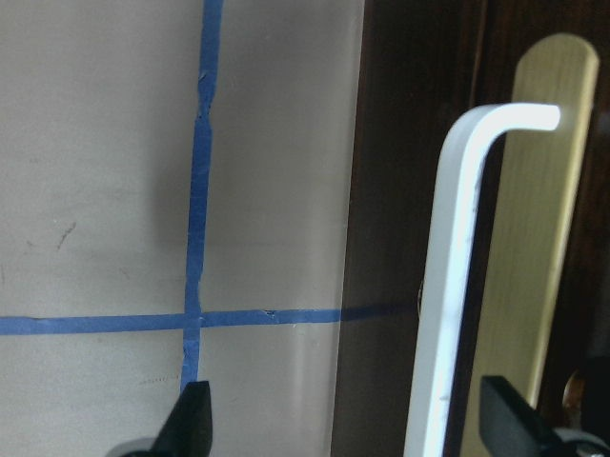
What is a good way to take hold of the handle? Grip the long straight part gently.
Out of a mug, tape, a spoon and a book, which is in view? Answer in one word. Tape
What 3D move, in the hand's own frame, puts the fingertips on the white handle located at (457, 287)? 3.5 centimetres to the right, 4.2 centimetres up, 1.8 centimetres back
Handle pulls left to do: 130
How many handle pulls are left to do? There are 130 handle pulls left to do.
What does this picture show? A white handle on a gold-coloured plate is fixed to a dark surface, next to a pale surface with lines of blue tape across it.
